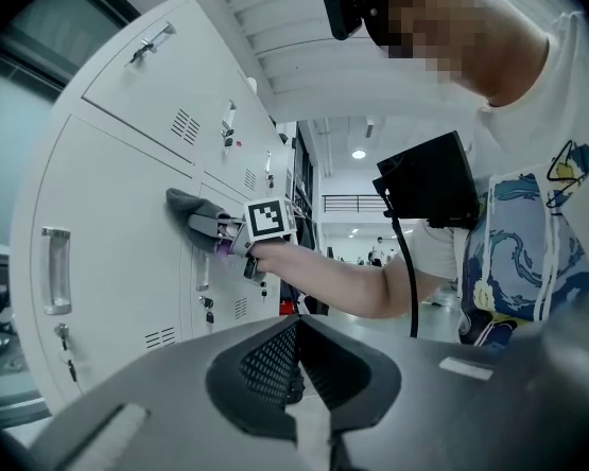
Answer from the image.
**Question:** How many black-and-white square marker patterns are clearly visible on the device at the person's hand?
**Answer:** One marker pattern

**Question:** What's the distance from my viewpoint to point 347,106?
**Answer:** About 50 inches from the camera.

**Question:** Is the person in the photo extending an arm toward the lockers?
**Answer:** Yes, toward the lockers

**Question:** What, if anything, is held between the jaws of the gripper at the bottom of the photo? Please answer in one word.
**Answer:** Nothing

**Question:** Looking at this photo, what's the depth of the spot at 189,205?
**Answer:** Roughly 10 inches.

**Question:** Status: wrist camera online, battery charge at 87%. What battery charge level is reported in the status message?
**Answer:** 87%

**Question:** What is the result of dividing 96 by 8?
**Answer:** It is 12

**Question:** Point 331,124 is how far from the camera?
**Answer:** Roughly 157 inches from the viewpoint.

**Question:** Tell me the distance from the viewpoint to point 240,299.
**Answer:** About 19 inches.

